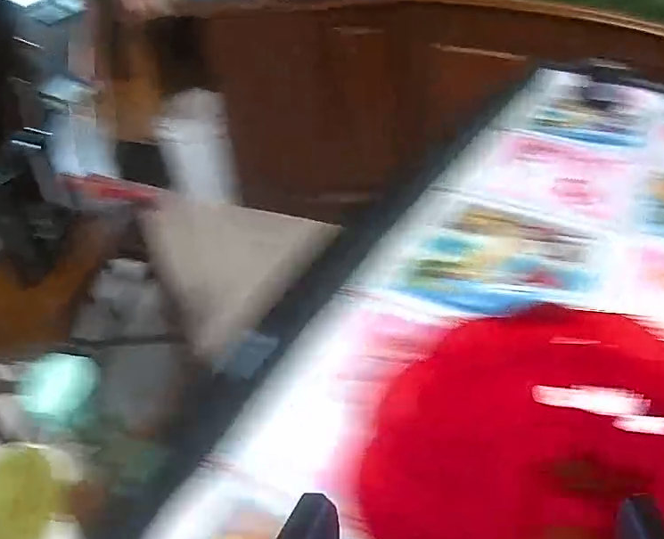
Q: What's the z-distance of the surface at <141, 151> from the camera?
[A] 85.8 inches [B] 163.7 inches [C] 312.4 inches [D] 596.3 inches
A: [A] 85.8 inches
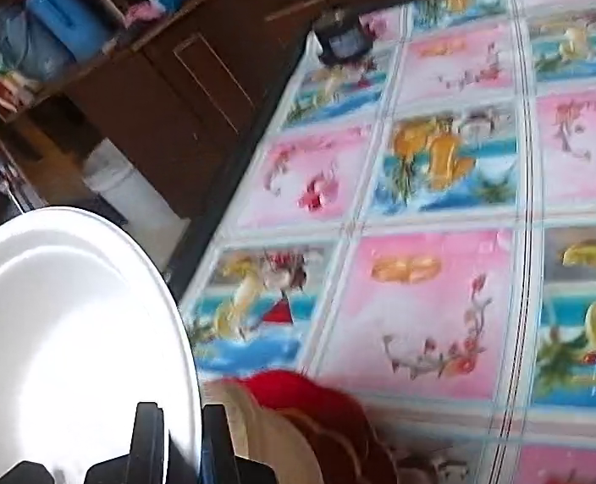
Q: What's the z-distance of the surface at <247, 89> from the camera?
[A] 29.7 inches [B] 43.8 inches [C] 64.6 inches
A: [C] 64.6 inches
